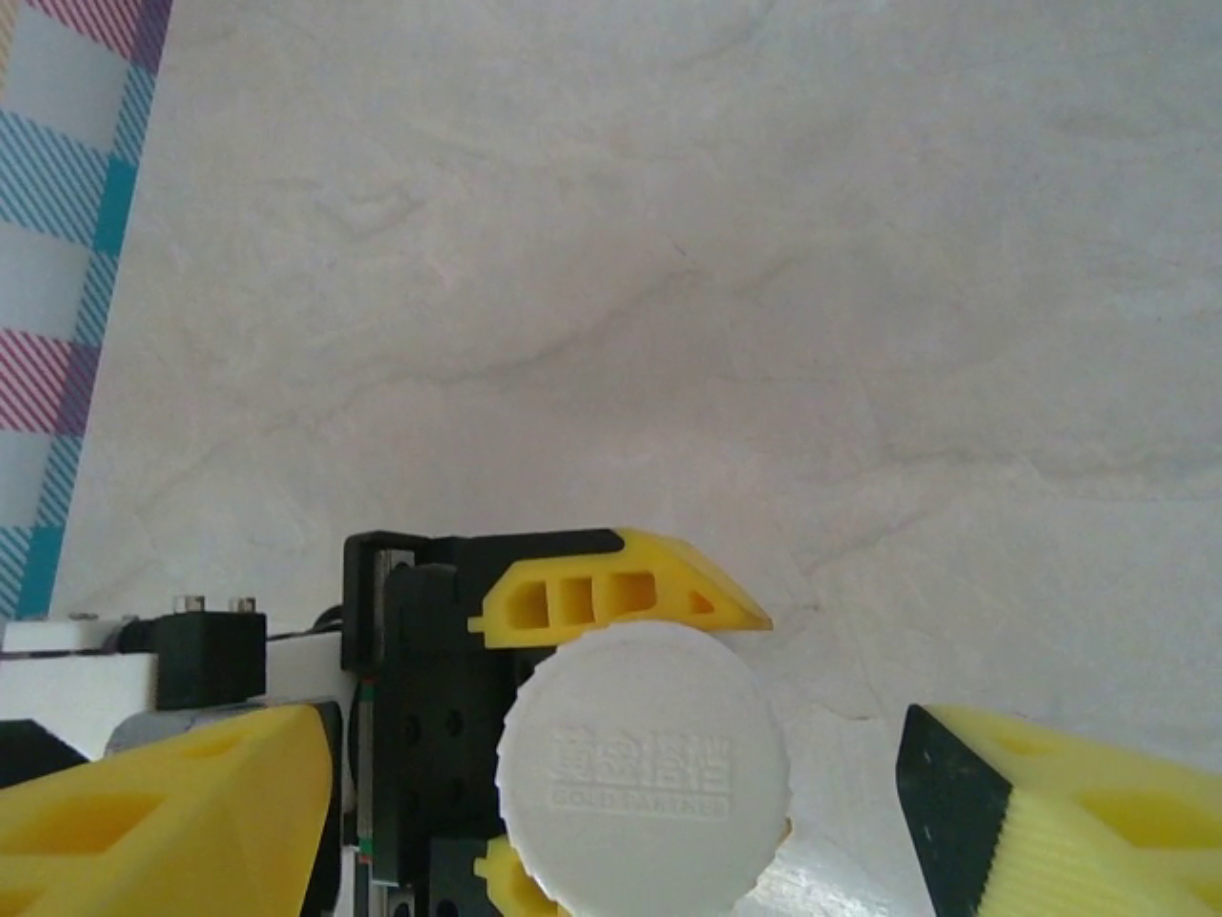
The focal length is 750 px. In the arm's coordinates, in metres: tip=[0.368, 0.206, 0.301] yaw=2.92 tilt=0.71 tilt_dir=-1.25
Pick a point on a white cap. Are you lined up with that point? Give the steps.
White cap: pixel (642, 772)
Going straight down, the gripper lands at: (641, 729)
Offset right in the image ≈ 0.000 m
Offset up in the image ≈ -0.006 m
Image right, in the arm's axes = (cos(yaw), sin(yaw)) = (cos(2.92), sin(2.92)) = (-0.976, 0.220)
Image up, in the arm's axes = (-sin(yaw), cos(yaw)) = (-0.220, -0.976)
Move = offset right * image right + offset up * image up = 0.000 * (-0.976, 0.220) + (-0.006) * (-0.220, -0.976) = (0.001, 0.006) m
Target = tip + move = (0.368, 0.206) + (0.001, 0.006) = (0.369, 0.212) m
Distance to move = sqrt(0.001^2 + 0.006^2) = 0.006 m
Lined up (within 0.02 m)? 0.006 < 0.02, so yes
